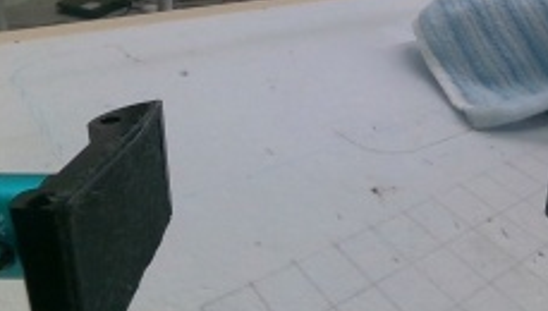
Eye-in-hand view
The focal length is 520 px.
Q1. From the camera's point of view, which is nearer: the spot at pixel (429, 94) or the spot at pixel (159, 8)?
A1. The spot at pixel (429, 94).

Q2. In this picture, how far from the camera is the spot at pixel (489, 104)? [cm]
A2. 31.2 centimeters.

Q3. Tell me which of the spot at pixel (183, 156) and the spot at pixel (302, 94) is more distant from the lens.
A3. The spot at pixel (302, 94).

Q4. Which is at a greater distance from the camera, the spot at pixel (448, 228) or the spot at pixel (257, 70)?
A4. The spot at pixel (257, 70).

